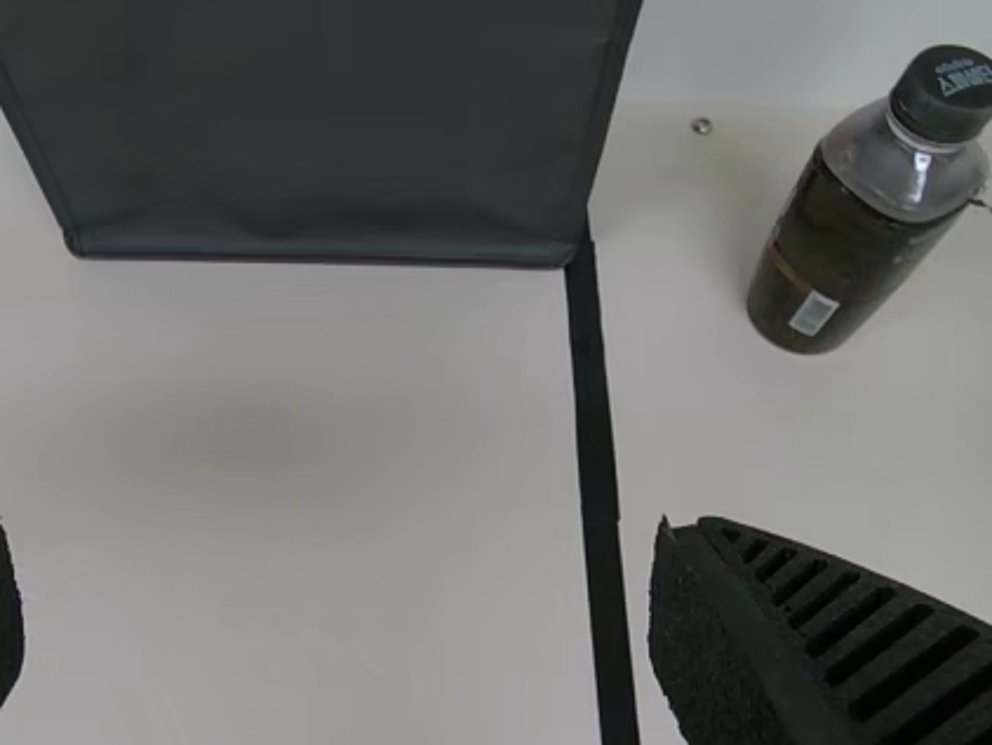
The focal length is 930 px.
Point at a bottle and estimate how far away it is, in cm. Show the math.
Position in the image: (859, 222)
Endpoints: (819, 141), (930, 249)
Size in the image = √((930 - 819)² + (249 - 141)²) = 155 px
Physical size ≈ 7.2 cm
Depth = focal length · physical size / size in the image = 930 · 7.2 / 155 = 43.2 cm
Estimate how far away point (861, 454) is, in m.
0.487
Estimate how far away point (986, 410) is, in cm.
49.9
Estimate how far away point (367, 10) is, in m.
0.393
